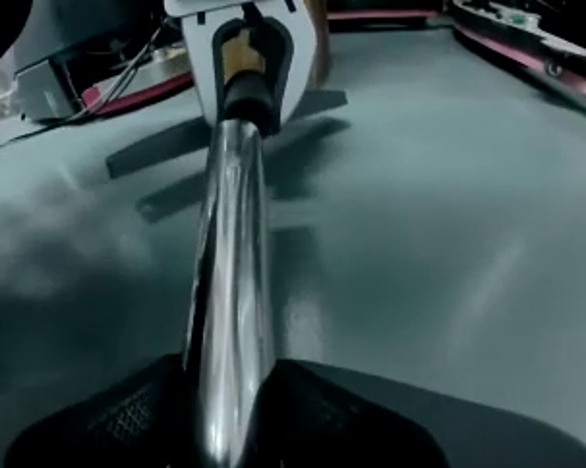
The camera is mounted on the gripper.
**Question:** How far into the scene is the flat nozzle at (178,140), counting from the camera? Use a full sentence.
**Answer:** From the lens, the flat nozzle at (178,140) is about 22.0cm away.

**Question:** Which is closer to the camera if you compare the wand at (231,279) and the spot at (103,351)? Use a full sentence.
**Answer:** Looking at the wand at (231,279) and the spot at (103,351), the camera sits closer to the wand at (231,279).

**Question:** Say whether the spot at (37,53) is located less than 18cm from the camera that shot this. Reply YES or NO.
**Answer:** NO

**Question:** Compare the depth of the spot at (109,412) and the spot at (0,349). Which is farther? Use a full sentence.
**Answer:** Of the spot at (109,412) and the spot at (0,349), the one farther from the camera is the spot at (0,349).

